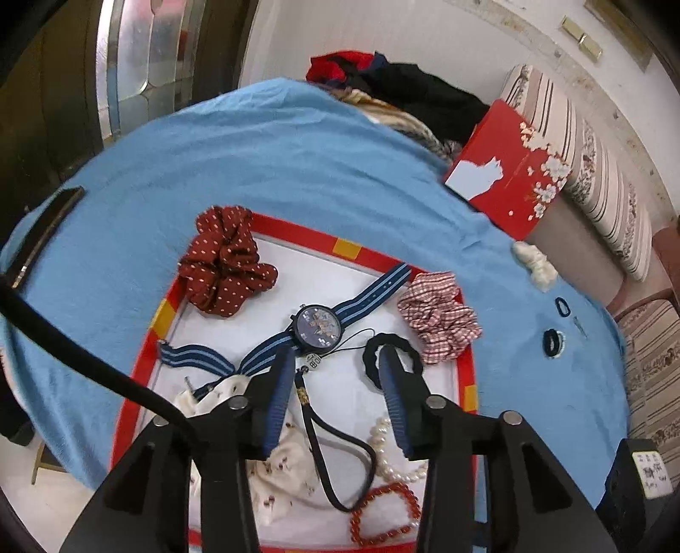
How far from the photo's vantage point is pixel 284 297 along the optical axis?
22.2cm

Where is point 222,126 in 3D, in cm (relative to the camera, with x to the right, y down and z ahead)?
(-19.0, -26.0, 34.2)

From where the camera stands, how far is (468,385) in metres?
0.212

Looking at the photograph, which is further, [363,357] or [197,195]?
[197,195]

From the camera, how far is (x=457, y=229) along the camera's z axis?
395 mm

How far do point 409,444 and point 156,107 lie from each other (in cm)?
94.7

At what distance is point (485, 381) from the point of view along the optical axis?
0.251 metres

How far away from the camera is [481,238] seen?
1.389 ft

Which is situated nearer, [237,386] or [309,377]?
[237,386]

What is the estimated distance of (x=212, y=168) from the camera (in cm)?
28.3

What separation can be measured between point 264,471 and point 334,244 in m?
0.202

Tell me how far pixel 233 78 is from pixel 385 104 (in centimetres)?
65.8

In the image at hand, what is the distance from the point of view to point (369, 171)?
398 mm

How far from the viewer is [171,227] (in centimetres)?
22.0

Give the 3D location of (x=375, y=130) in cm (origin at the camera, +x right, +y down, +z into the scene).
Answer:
(7.9, -32.0, 47.1)

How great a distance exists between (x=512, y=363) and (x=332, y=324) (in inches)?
10.18

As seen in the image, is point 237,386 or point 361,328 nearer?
point 237,386
